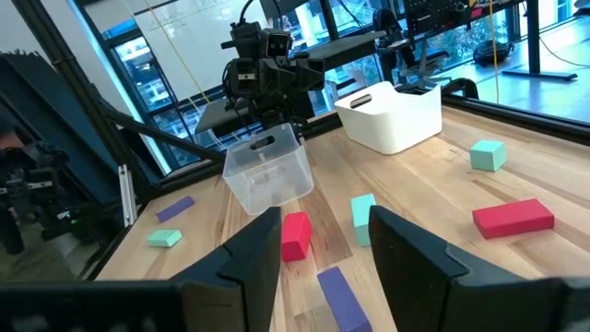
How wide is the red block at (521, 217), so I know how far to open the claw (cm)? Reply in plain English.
The real-world width of the red block at (521, 217) is close to 3.1 centimeters.
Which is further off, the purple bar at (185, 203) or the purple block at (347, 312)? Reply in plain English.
Of the two, the purple bar at (185, 203) and the purple block at (347, 312), the farther is the purple bar.
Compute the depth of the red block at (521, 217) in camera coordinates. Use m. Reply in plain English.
From where the picture was taken, the red block at (521, 217) is about 0.287 meters away.
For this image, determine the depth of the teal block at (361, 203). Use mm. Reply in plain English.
In this image, the depth of the teal block at (361, 203) is roughly 371 millimeters.
